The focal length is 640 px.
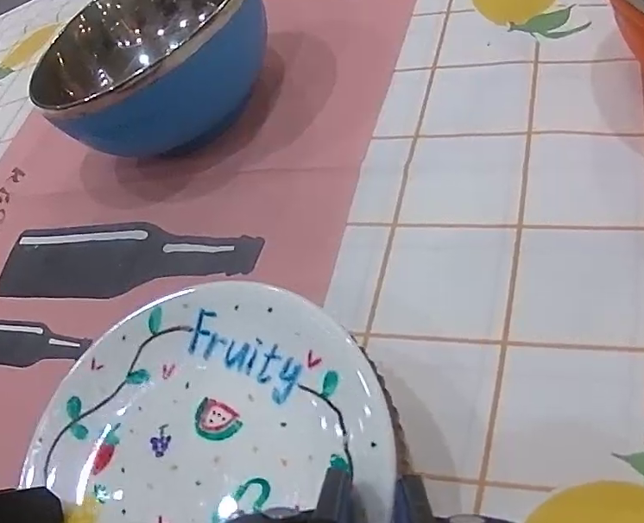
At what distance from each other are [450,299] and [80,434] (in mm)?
138

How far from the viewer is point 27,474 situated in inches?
7.92

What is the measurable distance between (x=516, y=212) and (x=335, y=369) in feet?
0.347

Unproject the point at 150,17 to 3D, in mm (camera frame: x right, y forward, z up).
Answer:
(-98, 340, 139)

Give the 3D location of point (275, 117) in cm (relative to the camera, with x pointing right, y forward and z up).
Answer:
(-2.4, 32.6, 7.4)

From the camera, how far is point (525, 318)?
0.213 meters

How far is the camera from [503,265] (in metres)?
0.228

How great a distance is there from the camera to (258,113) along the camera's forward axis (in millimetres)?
334

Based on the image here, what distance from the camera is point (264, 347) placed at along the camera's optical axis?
7.68 inches

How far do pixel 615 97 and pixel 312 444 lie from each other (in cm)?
19.6

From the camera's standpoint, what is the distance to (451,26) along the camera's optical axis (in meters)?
0.322

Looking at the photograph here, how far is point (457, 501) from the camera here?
0.608 ft

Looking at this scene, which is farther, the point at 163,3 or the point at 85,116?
the point at 163,3

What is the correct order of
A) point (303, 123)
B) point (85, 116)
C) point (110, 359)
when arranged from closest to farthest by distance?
point (110, 359), point (85, 116), point (303, 123)

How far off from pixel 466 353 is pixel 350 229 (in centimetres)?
7.7

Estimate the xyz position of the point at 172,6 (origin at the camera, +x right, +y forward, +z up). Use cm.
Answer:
(-8.4, 33.6, 14.3)

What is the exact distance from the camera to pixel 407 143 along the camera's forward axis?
0.922 feet

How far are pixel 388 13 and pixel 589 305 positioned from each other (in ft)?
0.715

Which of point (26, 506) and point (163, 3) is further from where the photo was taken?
point (163, 3)

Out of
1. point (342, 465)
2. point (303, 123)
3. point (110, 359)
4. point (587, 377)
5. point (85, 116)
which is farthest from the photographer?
point (303, 123)

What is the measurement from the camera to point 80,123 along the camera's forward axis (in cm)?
28.8

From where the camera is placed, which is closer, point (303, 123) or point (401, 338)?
point (401, 338)
